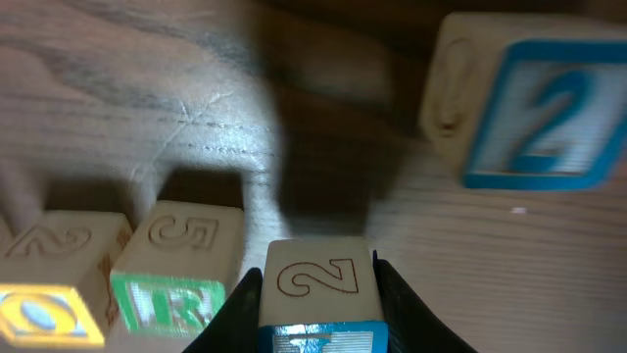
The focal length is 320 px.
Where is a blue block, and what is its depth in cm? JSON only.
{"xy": [356, 337], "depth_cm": 7.3}
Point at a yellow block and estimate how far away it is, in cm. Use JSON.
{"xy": [46, 320], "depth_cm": 9.2}
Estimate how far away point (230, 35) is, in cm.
7.7
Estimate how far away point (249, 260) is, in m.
0.122
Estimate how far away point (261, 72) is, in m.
0.082
